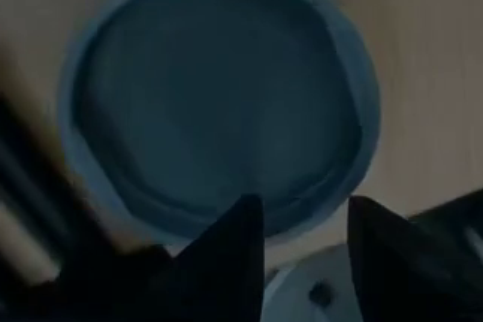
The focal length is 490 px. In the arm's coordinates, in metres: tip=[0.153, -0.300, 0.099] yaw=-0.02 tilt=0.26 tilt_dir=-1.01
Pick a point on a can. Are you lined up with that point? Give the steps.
Can: pixel (222, 104)
Spot straight below the gripper: (280, 120)
Error right in the image ≈ -0.017 m
Error up in the image ≈ 0.005 m
Image right, in the arm's axes = (cos(yaw), sin(yaw)) = (cos(-0.02), sin(-0.02)) = (1.000, -0.020)
Image up, in the arm's axes = (-sin(yaw), cos(yaw)) = (0.020, 1.000)
Move = error right * image right + error up * image up = -0.017 * (1.000, -0.020) + 0.005 * (0.020, 1.000) = (-0.017, 0.005) m
Goal = tip + move = (0.153, -0.300) + (-0.017, 0.005) = (0.136, -0.295) m
Distance to move = sqrt((-0.017)^2 + 0.005^2) = 0.018 m
Lined up (within 0.02 m)? 0.018 < 0.02, so yes
